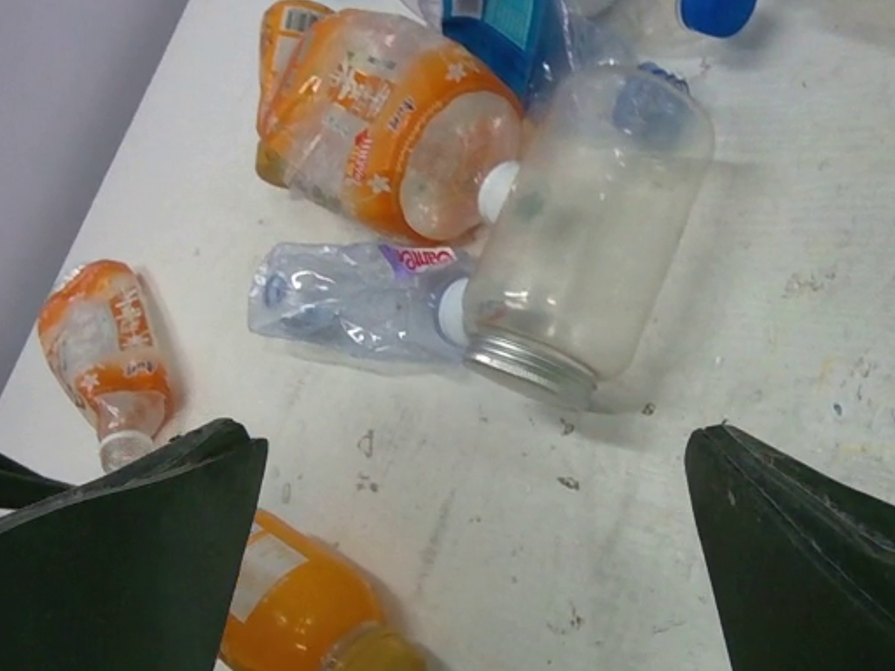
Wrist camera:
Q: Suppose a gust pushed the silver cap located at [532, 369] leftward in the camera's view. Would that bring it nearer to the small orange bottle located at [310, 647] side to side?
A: yes
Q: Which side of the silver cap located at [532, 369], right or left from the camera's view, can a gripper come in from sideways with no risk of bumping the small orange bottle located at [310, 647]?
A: right
